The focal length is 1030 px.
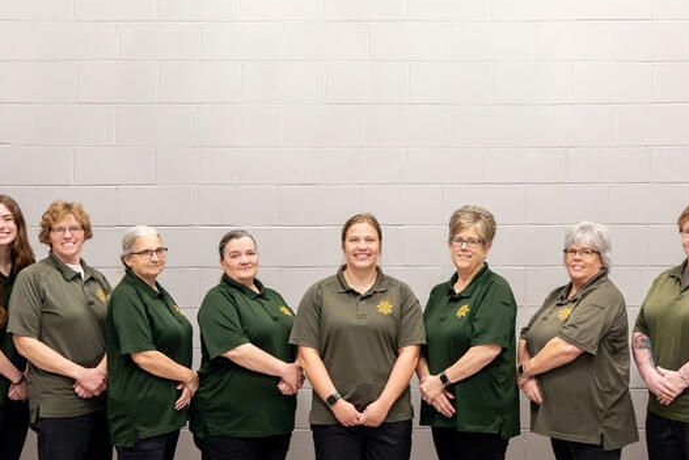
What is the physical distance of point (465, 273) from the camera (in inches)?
158

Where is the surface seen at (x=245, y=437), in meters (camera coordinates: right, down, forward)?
(-0.38, 0.80, 4.01)

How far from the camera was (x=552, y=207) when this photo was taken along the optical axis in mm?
4670

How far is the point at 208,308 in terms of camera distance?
4004 mm

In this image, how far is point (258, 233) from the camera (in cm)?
484

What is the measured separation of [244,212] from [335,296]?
0.99 meters

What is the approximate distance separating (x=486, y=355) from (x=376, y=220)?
79 cm

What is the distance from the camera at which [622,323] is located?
154 inches

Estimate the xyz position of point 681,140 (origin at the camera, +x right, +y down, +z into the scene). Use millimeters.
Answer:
(1541, -411, 4605)

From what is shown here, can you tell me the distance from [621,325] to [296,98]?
6.10 ft

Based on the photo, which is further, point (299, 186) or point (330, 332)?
point (299, 186)

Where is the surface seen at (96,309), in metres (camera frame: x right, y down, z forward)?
(-0.96, 0.32, 4.14)

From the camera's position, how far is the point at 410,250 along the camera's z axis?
15.6 ft

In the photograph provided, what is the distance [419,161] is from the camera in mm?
4750

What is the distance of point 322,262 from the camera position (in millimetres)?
4799

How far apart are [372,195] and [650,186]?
1.28 metres

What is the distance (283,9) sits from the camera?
4.84m

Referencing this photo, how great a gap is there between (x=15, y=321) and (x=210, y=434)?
845 mm

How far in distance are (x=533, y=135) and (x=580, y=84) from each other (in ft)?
1.04

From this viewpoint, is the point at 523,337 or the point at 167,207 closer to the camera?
the point at 523,337

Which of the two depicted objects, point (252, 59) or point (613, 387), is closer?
point (613, 387)
